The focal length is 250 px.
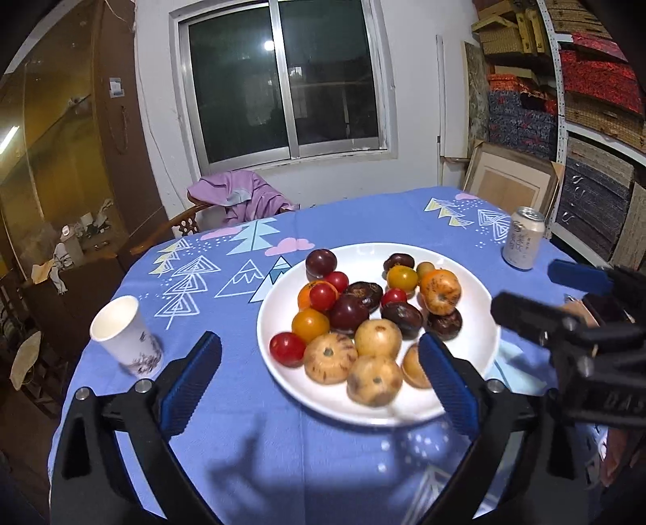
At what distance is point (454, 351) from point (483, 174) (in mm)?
1405

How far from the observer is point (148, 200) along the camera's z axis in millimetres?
1046

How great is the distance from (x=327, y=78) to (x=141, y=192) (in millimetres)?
1179

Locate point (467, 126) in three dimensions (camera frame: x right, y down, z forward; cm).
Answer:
(93.4, -88.1, 117.3)

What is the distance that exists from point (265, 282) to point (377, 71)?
1427 millimetres

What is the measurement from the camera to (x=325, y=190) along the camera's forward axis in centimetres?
136.2

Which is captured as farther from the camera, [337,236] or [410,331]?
[337,236]

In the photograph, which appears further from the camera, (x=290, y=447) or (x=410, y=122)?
(x=410, y=122)

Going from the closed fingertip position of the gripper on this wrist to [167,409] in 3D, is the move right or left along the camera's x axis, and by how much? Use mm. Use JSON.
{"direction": "left", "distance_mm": 48}

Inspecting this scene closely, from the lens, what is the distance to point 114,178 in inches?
29.43

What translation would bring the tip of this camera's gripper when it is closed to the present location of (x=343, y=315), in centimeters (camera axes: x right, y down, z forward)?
(2.4, 1.2, 10.5)

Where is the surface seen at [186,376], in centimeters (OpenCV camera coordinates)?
(-4.8, 4.0, 7.5)

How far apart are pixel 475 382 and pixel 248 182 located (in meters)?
1.063

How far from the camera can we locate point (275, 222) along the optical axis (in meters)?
0.520

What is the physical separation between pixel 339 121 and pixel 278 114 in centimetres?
35.7

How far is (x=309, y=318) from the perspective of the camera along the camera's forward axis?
0.234 meters

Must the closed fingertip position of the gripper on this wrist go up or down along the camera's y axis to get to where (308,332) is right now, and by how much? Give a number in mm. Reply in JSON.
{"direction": "down", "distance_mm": 27}

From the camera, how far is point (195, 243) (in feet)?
1.639

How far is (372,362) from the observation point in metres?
0.182

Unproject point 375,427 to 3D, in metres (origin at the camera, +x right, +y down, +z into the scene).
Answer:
(0.047, 0.136, 0.175)

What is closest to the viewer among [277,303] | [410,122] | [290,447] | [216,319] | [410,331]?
[290,447]

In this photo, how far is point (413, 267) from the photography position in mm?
302

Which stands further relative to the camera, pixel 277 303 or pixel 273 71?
pixel 273 71

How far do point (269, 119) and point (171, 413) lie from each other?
1.466 metres

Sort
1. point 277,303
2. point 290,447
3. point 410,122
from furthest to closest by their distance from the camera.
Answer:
point 410,122, point 277,303, point 290,447

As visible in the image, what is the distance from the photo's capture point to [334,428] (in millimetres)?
178

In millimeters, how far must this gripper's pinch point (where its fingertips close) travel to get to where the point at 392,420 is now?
91
